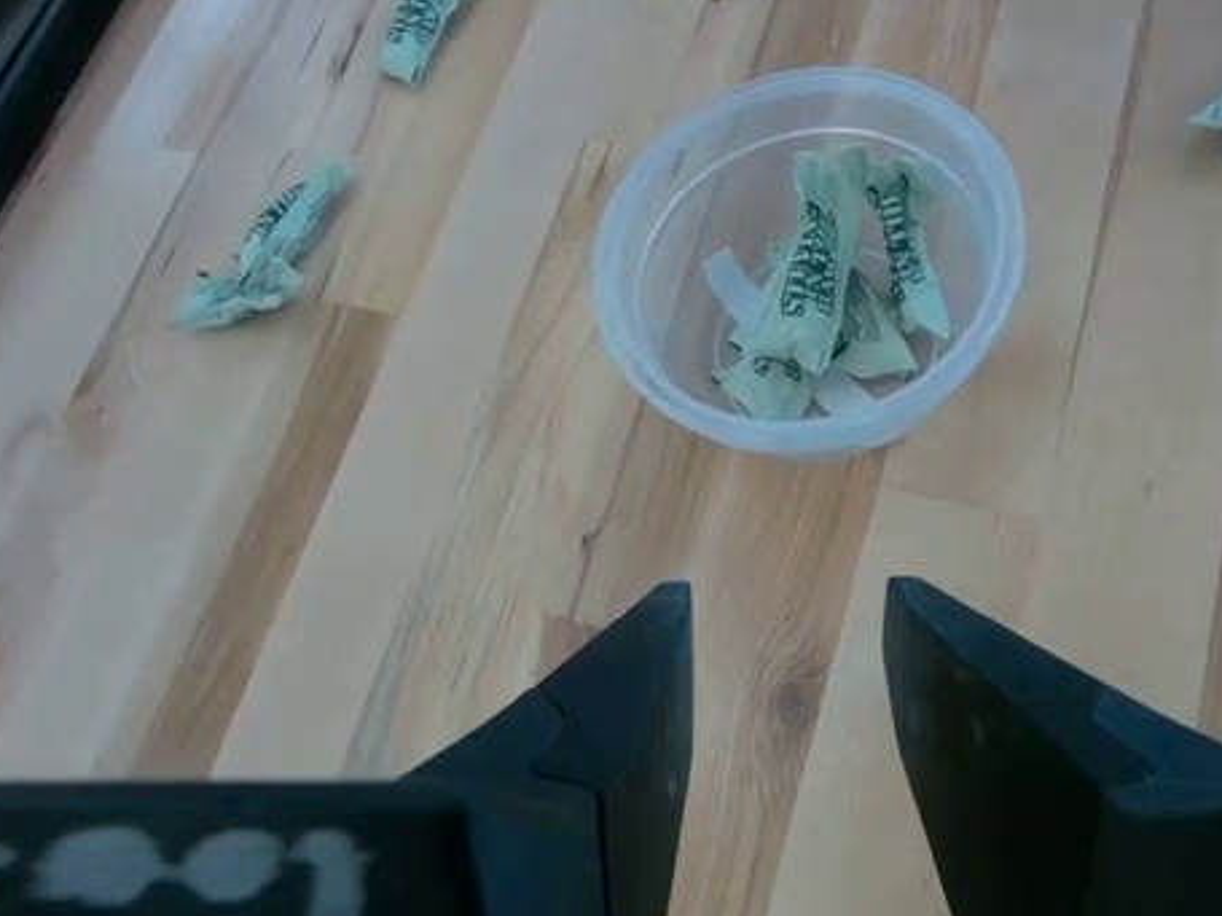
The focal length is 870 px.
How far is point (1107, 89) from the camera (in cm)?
26.8
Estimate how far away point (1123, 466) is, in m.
0.23
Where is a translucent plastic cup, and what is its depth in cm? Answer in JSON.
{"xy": [702, 202], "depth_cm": 24.9}
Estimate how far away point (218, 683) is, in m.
0.28
